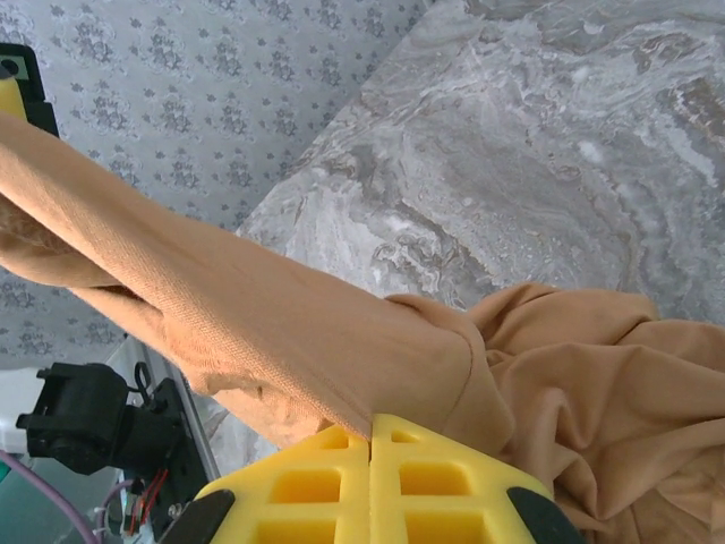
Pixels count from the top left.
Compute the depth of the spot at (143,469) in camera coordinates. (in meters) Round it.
0.46 m
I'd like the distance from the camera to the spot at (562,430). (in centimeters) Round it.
23 cm
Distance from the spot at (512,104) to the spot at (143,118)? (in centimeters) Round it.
50 cm
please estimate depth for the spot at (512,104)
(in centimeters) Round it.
47 cm
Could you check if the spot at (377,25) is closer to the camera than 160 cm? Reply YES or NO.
YES
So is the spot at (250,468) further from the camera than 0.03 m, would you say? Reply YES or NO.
YES
